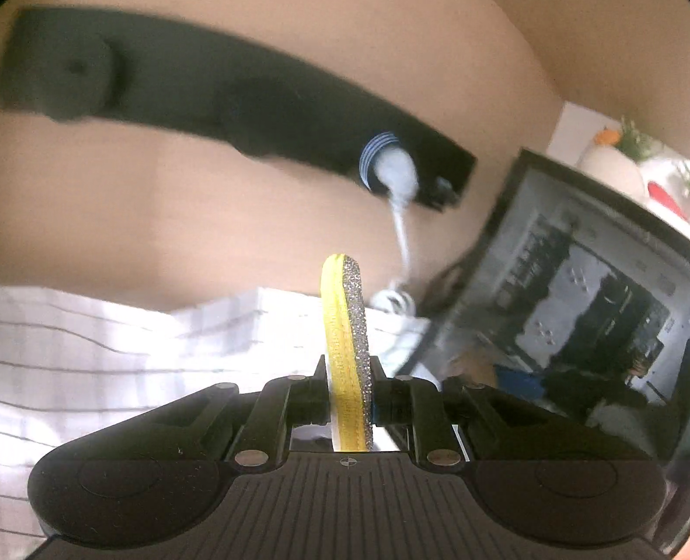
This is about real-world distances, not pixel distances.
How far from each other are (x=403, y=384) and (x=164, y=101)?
0.234m

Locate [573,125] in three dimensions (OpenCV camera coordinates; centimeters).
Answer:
(39.2, -26.8, 40.9)

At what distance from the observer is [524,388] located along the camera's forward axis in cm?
20.7

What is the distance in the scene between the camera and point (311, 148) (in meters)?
0.261

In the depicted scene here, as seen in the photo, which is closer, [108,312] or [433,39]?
[108,312]

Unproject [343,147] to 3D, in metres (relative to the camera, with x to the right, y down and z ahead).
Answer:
(-0.002, -0.118, 0.273)

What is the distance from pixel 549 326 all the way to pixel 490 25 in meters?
0.359

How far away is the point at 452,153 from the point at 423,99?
0.073 metres

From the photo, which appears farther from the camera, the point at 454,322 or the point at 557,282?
the point at 454,322

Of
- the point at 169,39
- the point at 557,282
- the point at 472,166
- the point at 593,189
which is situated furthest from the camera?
the point at 472,166

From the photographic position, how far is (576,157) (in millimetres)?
413

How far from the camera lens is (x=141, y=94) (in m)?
0.168

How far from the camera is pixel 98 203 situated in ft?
0.664

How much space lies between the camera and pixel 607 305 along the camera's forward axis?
23.8 centimetres

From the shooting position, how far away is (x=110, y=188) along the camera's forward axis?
20.2 centimetres

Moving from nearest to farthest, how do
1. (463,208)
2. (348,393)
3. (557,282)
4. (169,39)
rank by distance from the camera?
1. (348,393)
2. (169,39)
3. (557,282)
4. (463,208)

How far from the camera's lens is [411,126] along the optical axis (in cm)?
29.4

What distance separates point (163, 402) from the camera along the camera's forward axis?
288mm

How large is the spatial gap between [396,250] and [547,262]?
0.611 ft

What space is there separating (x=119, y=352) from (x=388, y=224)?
32.4cm

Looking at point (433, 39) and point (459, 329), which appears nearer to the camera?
point (433, 39)

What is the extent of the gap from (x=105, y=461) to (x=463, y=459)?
7.7cm

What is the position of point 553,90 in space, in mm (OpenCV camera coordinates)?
(343, -314, 385)
